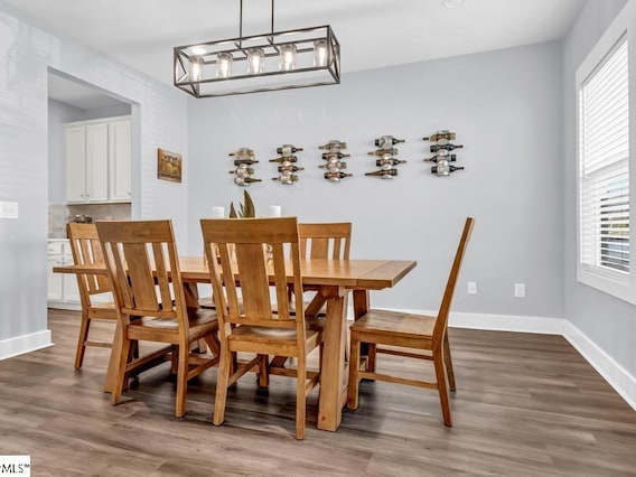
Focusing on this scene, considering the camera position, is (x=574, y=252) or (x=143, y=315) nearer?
(x=143, y=315)

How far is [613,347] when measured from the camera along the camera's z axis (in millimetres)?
2453

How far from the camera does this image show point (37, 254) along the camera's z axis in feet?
10.7

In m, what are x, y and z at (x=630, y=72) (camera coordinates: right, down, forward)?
(1.67, -0.89, 2.18)

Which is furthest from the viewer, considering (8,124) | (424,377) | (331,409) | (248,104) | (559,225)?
(248,104)

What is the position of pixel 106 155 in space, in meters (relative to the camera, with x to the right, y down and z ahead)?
(-2.59, -1.03, 5.09)

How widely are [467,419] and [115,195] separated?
4.63 m

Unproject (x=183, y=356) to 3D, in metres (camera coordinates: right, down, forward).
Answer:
(-0.66, 0.58, 2.01)

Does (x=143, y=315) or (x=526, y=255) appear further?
(x=526, y=255)

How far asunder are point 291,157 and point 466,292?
2.26m

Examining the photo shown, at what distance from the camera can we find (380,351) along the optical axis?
2.32 metres

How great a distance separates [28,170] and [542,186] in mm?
4252

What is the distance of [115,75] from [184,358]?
10.5 feet

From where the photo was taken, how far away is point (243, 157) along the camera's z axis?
15.3 ft

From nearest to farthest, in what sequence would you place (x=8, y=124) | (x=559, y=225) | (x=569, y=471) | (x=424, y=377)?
1. (x=569, y=471)
2. (x=424, y=377)
3. (x=8, y=124)
4. (x=559, y=225)

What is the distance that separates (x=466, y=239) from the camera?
6.12 ft

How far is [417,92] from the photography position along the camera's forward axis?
4036 millimetres

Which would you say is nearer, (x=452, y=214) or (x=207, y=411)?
(x=207, y=411)

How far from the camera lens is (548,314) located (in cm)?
365

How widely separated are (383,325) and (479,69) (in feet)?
9.61

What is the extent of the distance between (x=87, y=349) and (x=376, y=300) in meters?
2.58

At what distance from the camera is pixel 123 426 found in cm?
193

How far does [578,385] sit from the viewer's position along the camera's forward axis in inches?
93.3
